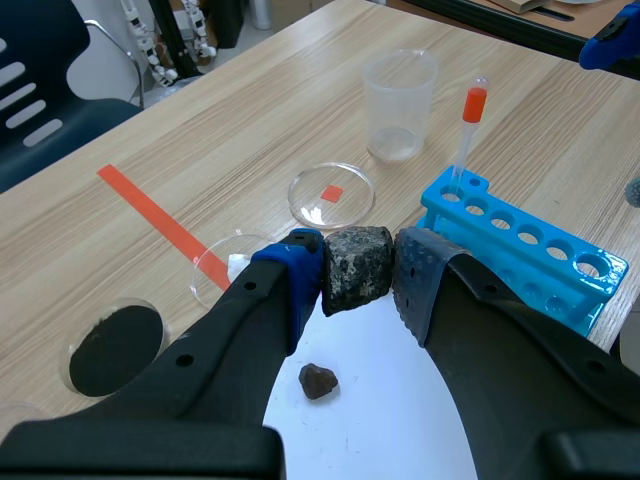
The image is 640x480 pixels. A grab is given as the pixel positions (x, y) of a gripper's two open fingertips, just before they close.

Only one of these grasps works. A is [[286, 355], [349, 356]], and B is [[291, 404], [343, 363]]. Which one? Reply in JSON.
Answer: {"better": "B", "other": "slips"}

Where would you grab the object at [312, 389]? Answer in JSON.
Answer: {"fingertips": [[287, 390], [349, 373]]}

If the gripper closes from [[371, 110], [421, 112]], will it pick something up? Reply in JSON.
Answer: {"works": false, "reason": "too_narrow"}

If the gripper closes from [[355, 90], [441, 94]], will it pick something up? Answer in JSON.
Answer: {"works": true}

